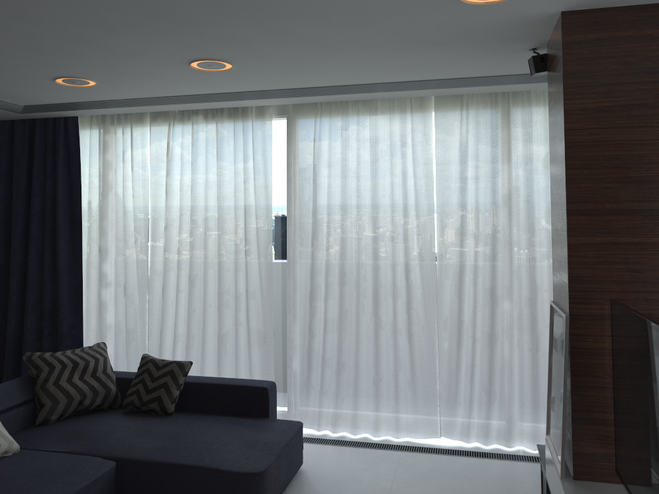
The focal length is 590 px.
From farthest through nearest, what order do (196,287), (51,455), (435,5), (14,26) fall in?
(196,287) → (51,455) → (14,26) → (435,5)

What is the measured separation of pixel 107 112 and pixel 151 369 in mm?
2156

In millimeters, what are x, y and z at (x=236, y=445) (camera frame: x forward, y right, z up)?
(3561, -546, -1162)

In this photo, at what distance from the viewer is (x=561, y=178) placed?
8.79 ft

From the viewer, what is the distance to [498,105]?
13.8 feet

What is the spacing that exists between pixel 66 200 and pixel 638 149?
4.46m

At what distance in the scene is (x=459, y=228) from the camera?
428 cm

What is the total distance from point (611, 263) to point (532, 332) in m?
1.76

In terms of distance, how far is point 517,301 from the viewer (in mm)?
4277

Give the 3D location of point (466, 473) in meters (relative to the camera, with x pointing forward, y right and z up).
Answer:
(3.91, 0.88, -1.45)

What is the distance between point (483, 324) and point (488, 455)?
2.92 feet

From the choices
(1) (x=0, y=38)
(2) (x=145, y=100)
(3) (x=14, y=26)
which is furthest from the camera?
(2) (x=145, y=100)

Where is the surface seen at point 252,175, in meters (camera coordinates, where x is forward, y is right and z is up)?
(4.76, -0.63, 0.59)

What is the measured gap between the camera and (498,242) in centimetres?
425

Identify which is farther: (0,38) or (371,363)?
(371,363)

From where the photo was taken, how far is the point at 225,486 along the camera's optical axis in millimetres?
3262

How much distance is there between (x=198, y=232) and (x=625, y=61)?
135 inches

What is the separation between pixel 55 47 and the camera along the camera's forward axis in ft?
9.87

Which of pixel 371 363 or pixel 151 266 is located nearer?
pixel 371 363

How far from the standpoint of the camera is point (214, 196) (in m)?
4.86

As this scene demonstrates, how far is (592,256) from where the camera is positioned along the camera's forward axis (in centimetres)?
256

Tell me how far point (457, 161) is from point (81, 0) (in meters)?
2.83

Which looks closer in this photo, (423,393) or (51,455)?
(51,455)
